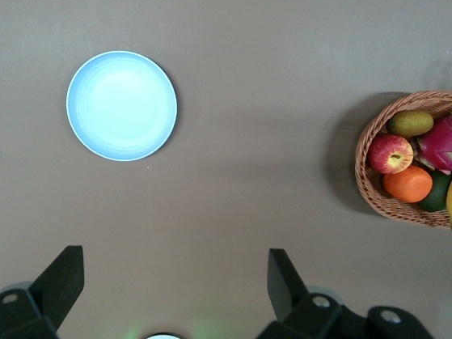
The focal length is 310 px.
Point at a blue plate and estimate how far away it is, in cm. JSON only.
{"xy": [122, 100], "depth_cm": 58.2}
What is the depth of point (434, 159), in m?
0.543
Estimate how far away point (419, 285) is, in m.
0.680
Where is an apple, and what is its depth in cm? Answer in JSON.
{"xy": [390, 153], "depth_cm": 53.9}
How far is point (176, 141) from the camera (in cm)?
60.5
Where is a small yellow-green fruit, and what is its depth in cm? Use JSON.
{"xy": [407, 124], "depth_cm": 54.1}
